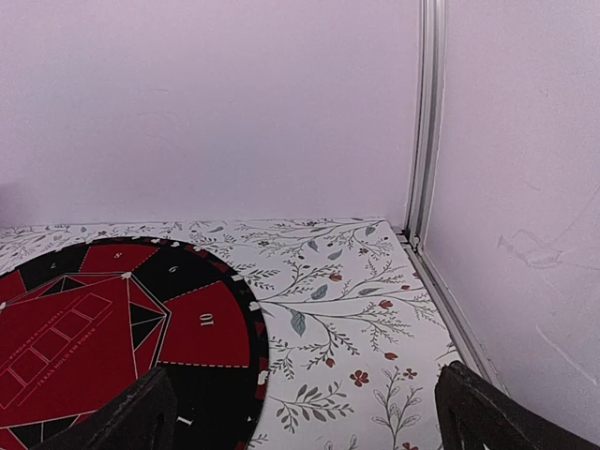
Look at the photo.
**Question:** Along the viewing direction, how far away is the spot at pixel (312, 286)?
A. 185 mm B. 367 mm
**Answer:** B

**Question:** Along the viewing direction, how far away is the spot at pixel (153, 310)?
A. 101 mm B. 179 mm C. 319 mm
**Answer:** C

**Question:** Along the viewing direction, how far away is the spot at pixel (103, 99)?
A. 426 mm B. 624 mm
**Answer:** A

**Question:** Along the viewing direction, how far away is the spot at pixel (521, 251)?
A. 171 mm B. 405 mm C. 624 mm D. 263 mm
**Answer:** D

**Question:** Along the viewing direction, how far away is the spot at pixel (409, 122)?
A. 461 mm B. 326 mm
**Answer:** A

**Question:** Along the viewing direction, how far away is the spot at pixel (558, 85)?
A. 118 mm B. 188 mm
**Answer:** B

